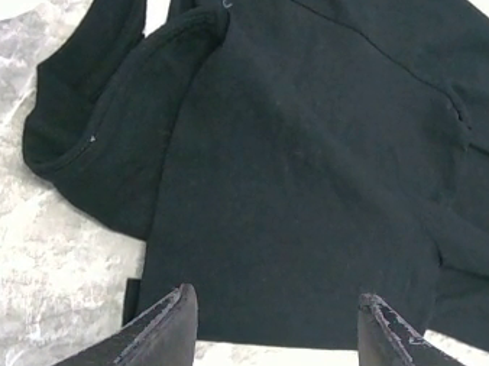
Input: Estimate the camera's range to the black cloth located at (327, 133). I need it in inches. No need to be exact.
Output: 14 in.
Input: does the gripper need to shift right to line up with the black cloth located at (327, 133)
Output: Yes.
